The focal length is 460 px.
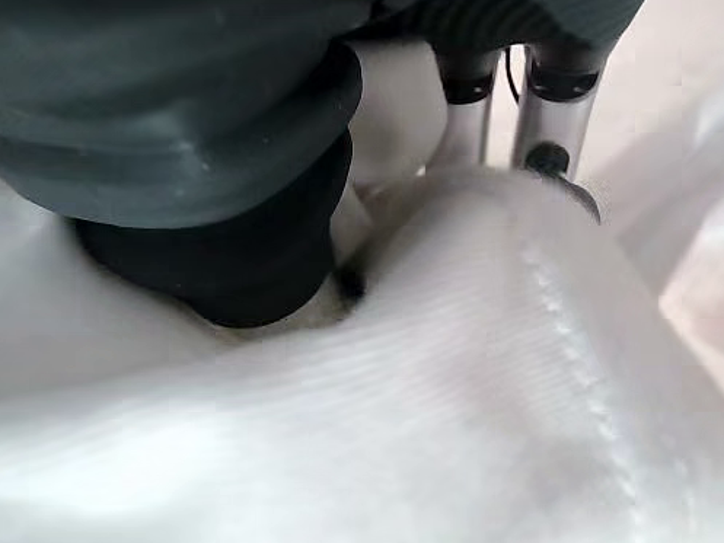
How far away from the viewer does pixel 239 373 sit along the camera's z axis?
0.066 m

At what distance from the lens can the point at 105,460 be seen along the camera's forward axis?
61mm

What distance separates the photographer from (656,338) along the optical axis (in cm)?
7.2

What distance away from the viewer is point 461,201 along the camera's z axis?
76 millimetres

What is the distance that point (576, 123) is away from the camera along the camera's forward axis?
118 millimetres

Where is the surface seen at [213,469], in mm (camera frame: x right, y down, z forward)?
(-21, 29, 65)

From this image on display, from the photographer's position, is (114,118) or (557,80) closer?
(114,118)

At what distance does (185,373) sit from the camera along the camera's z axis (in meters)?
0.065

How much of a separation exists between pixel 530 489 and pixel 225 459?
0.148ft

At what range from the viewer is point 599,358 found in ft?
0.217

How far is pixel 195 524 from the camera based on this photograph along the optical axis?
0.065m

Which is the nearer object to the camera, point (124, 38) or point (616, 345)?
point (124, 38)

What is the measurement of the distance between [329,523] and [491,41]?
88 millimetres

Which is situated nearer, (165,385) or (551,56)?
(165,385)

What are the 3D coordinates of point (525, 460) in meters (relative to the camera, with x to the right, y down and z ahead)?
(0.025, 0.028, 0.066)

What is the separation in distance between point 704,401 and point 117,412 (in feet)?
0.284

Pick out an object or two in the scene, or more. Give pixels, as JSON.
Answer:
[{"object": "cloth", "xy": [417, 412]}]
